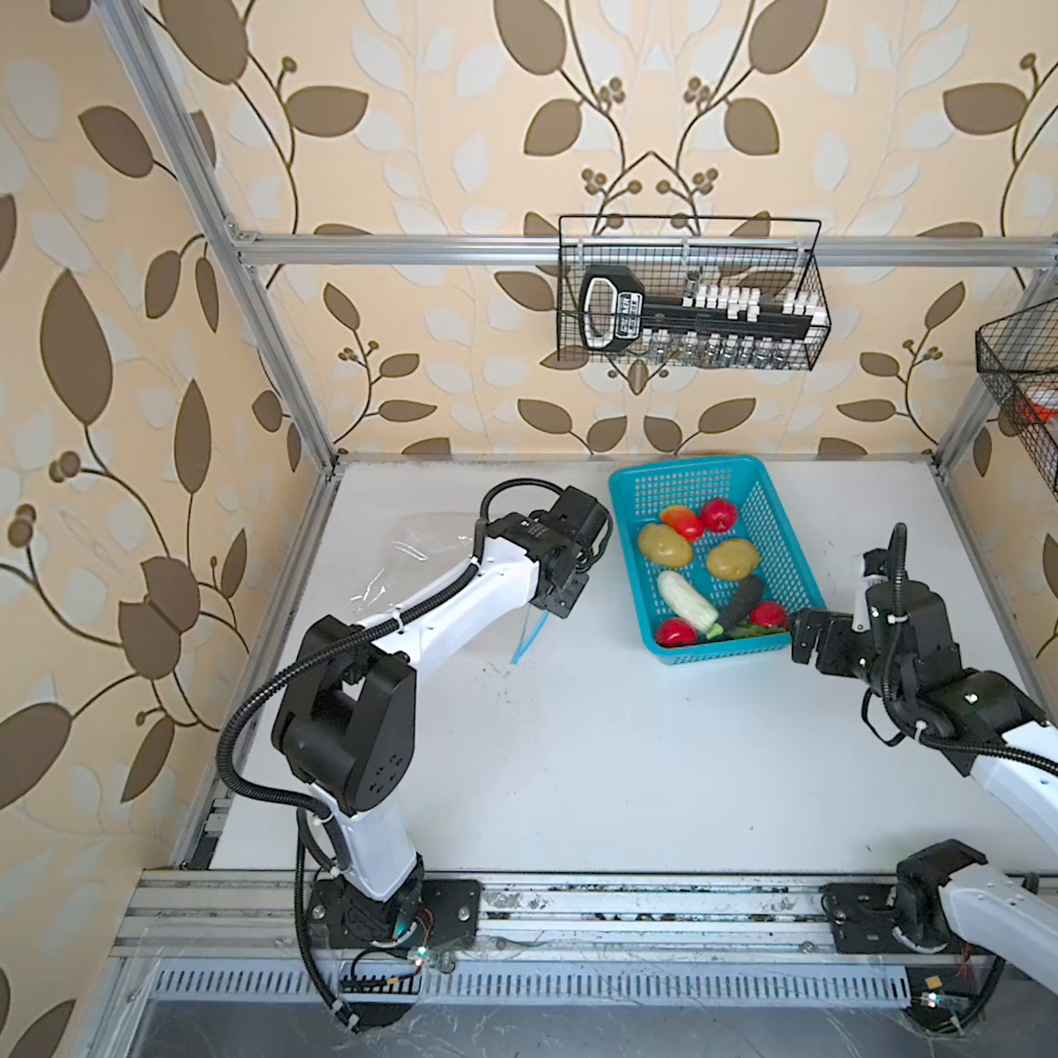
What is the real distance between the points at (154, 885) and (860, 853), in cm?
86.2
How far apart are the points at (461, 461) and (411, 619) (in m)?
0.747
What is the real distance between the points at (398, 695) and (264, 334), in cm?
80.2
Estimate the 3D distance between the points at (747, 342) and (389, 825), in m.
0.721
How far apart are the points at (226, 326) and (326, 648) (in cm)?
67.7
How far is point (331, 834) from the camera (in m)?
0.540
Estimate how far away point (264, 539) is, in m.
1.017
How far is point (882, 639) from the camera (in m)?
0.603
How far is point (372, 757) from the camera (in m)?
0.469
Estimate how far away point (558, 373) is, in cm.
110.6
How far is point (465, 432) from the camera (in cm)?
121.6
